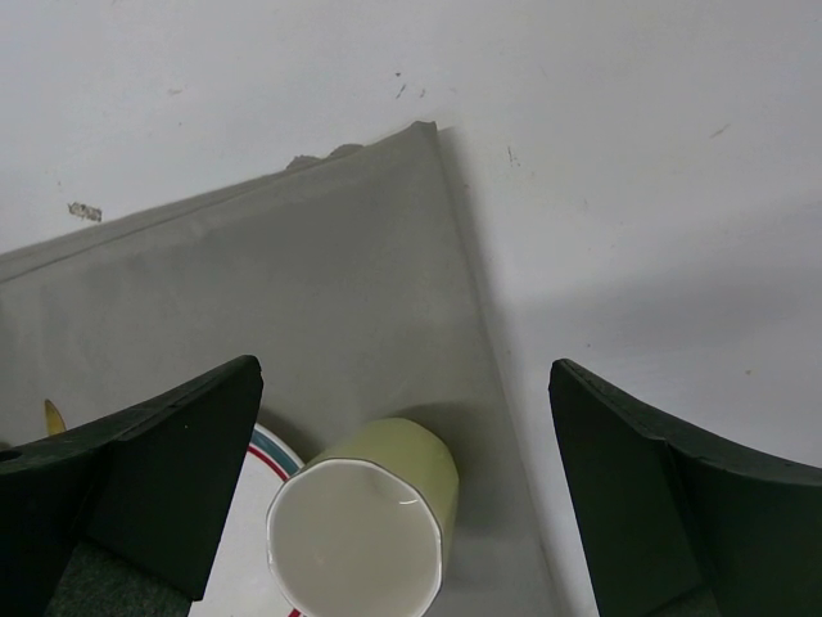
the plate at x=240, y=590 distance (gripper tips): 29.2 centimeters.
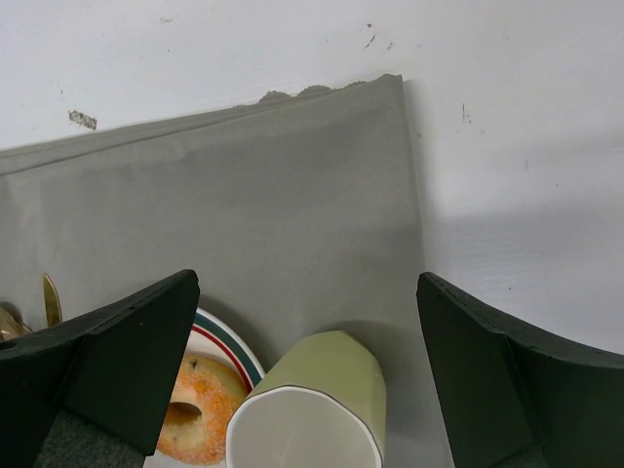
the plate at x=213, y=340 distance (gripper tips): 19.2 centimeters.
